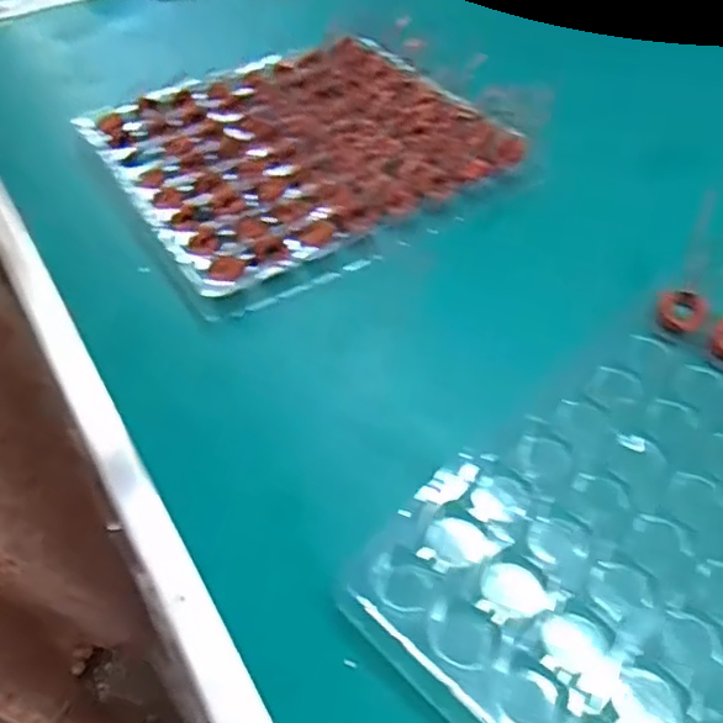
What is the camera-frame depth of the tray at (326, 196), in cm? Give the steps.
Edges: (159, 263), (525, 134)
True span across the view ~ 31.2 cm
Span in the image = sqrt((525 - 159)**2 + (263 - 134)**2) = 388 px
Focal length ~ 720 px
Distance = focal length * true span / span in the image = 720 * 31.2 / 388 = 57.9 cm
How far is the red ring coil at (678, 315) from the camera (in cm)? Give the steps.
Edges: (656, 312), (707, 312)
True span across the view ~ 3.0 cm
Span in the image = 707 - 656 = 51 px
Distance = focal length * true span / span in the image = 720 * 3.0 / 51 = 42.4 cm
